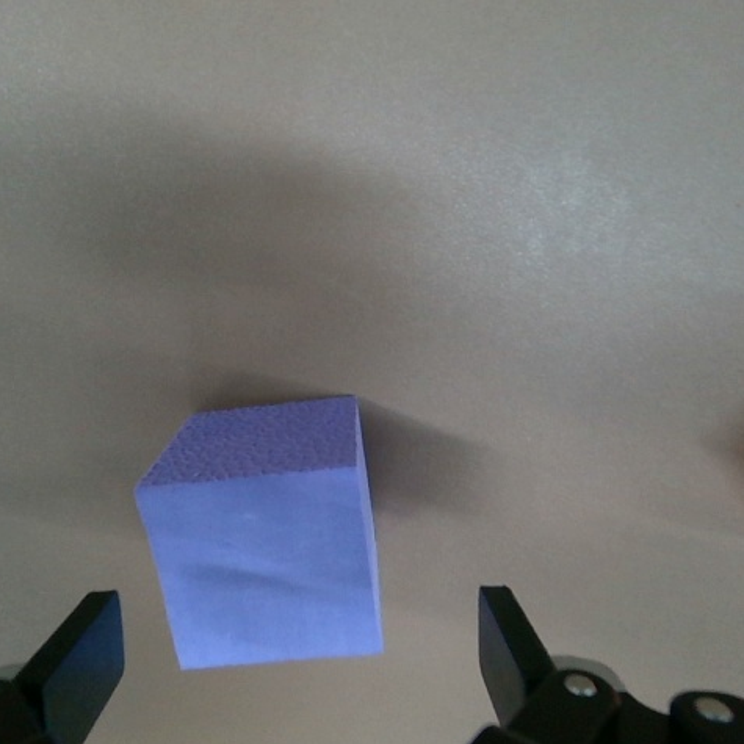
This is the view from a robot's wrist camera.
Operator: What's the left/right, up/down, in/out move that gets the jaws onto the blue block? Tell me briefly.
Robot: You'd move 0.5 inches to the left, 1.1 inches up and 0.0 inches back.
